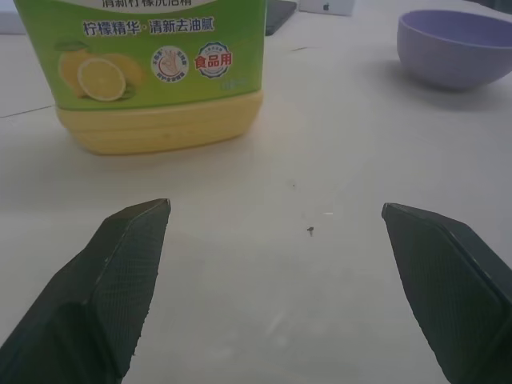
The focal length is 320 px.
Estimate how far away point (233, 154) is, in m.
0.224
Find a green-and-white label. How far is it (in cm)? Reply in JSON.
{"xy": [152, 50], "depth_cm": 17.7}
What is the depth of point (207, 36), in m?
0.180
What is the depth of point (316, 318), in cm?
13.6
